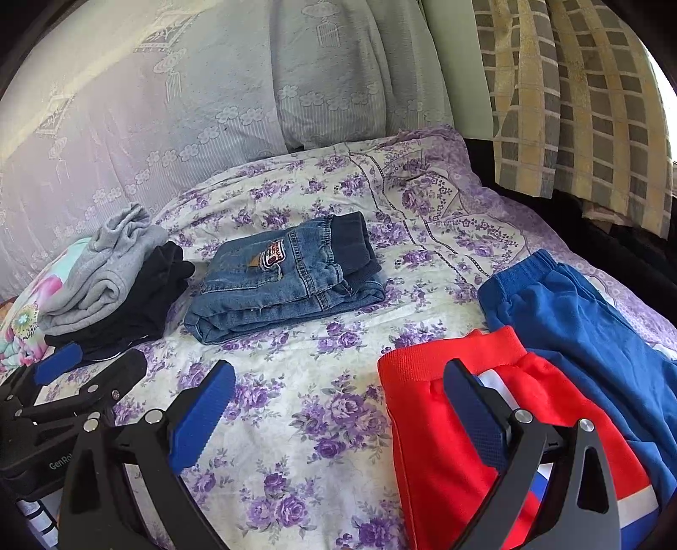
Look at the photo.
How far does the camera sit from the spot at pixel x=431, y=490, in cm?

Approximately 10.8 centimetres.

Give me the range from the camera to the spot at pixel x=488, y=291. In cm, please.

The camera is 23.9 centimetres from the spot at pixel x=488, y=291.

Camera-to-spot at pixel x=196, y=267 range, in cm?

Estimated at 44.8 centimetres.

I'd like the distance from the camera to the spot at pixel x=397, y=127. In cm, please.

Its depth is about 57.6 centimetres.

